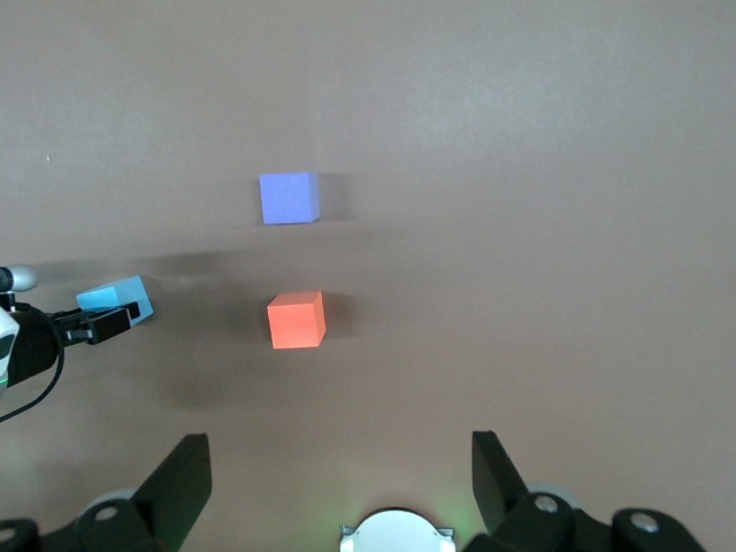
Shifting the gripper to the camera's left: is that moving closer to the blue block @ (290, 196)?
yes
With y measured upward from the image's bottom edge, is the y of the orange block @ (294, 313) greater than the y of the blue block @ (290, 196)?
no
Which side of the gripper, left or right, faces away from the blue block @ (290, 196) in the camera image?
right
